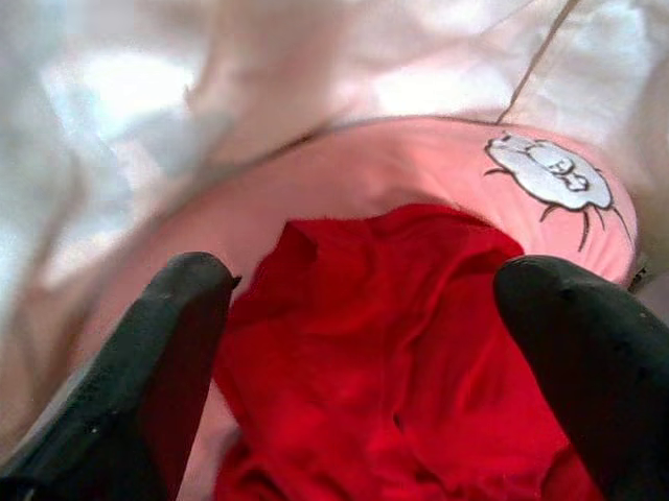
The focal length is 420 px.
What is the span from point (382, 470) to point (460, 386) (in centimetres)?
4.0

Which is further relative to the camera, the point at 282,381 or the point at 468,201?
the point at 468,201

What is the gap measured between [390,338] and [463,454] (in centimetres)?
4.8

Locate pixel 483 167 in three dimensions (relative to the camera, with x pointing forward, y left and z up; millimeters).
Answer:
(228, -80, 43)

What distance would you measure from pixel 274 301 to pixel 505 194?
136 millimetres

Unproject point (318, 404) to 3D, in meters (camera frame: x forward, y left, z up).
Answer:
(0.149, 0.006, -0.056)

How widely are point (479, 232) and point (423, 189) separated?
1.78 inches

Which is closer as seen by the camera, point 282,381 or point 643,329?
point 643,329

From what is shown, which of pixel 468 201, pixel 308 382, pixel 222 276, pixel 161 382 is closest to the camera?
pixel 161 382

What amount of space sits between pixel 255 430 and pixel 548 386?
103mm

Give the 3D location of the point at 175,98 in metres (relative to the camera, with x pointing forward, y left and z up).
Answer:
(0.156, 0.059, 0.054)

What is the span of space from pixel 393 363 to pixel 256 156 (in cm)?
11.3

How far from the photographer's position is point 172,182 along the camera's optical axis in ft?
0.60

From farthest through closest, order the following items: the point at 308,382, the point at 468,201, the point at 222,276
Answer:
1. the point at 468,201
2. the point at 308,382
3. the point at 222,276

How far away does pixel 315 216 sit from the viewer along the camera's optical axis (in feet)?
0.64

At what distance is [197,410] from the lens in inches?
3.23

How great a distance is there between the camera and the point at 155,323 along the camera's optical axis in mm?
68

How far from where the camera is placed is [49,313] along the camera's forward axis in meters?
0.17

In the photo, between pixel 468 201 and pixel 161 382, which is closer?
pixel 161 382

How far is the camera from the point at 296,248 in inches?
7.02

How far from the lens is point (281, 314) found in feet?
0.54

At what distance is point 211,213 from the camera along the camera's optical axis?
0.19 m

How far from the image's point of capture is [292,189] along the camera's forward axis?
0.20 meters
